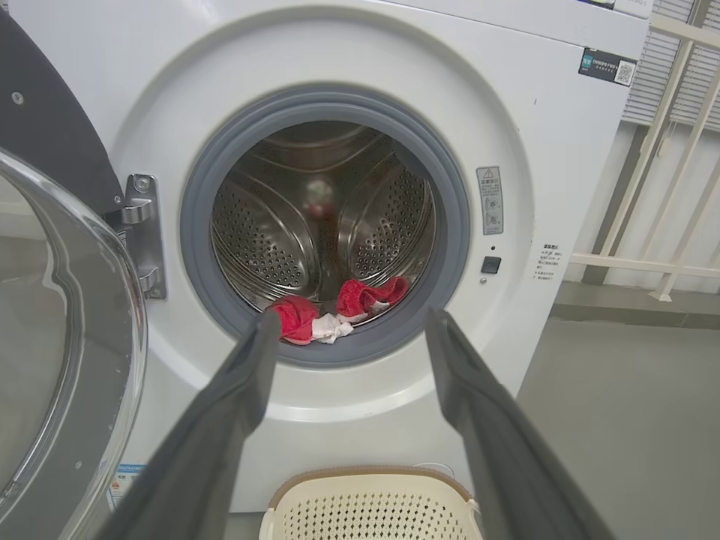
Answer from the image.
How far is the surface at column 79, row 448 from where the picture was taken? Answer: 0.268 m.
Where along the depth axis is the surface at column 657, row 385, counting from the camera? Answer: 1.042 m.
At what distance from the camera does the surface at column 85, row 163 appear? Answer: 0.272 m.
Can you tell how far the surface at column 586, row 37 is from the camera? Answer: 0.352 m.
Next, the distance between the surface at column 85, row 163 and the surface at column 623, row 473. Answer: 1.028 m.
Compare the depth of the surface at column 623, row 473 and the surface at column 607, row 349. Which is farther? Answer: The surface at column 607, row 349.
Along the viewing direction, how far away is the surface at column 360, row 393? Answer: 0.506 m.
